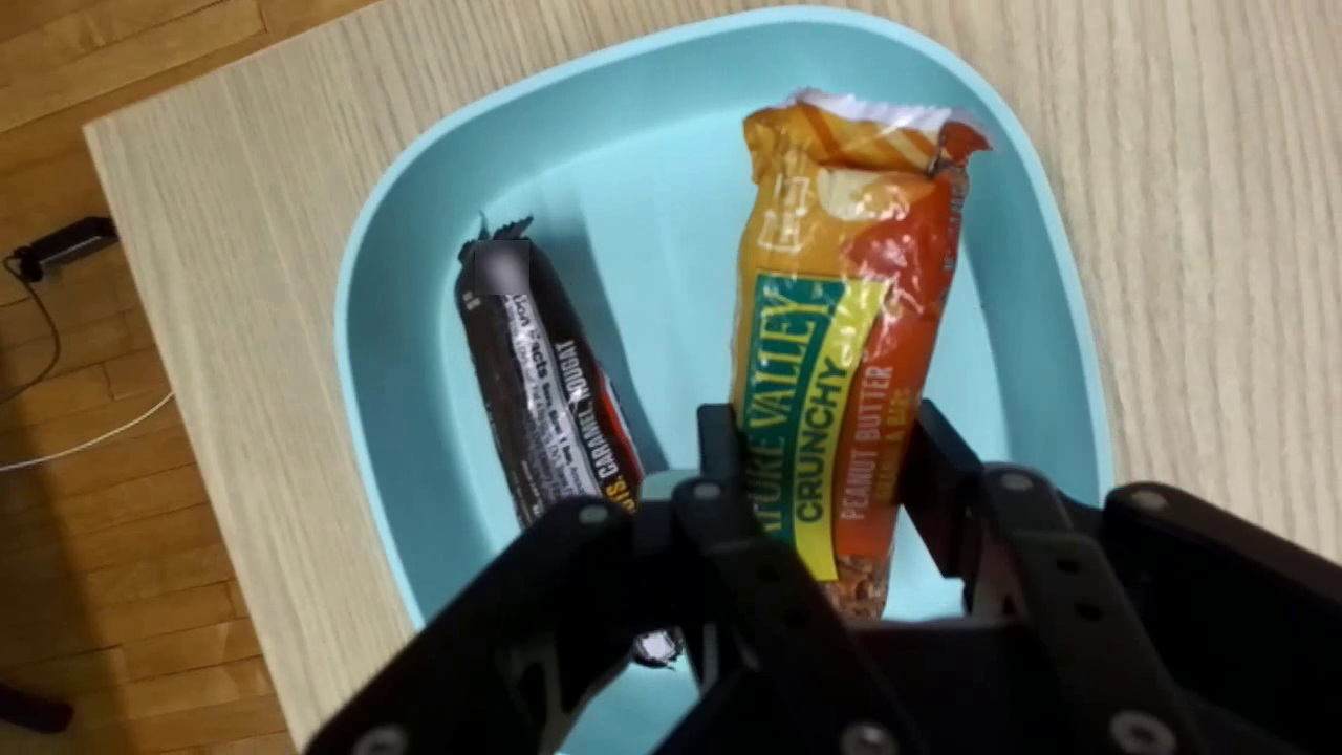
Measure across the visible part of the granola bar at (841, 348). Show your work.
Physical size ≈ 3.7 cm
Edges: (736, 325), (927, 368)
Size in the image = √((927 - 736)² + (368 - 325)²) = 196 px
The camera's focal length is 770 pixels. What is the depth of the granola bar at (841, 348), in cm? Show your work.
Depth = focal length · physical size / size in the image = 770 · 3.7 / 196 = 14.5 cm
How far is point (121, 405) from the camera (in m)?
1.071
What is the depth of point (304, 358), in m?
0.242
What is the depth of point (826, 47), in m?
0.184
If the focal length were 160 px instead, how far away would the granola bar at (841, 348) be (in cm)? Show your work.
Depth = focal length · physical size / size in the image = 160 · 3.7 / 196 = 3.0 cm
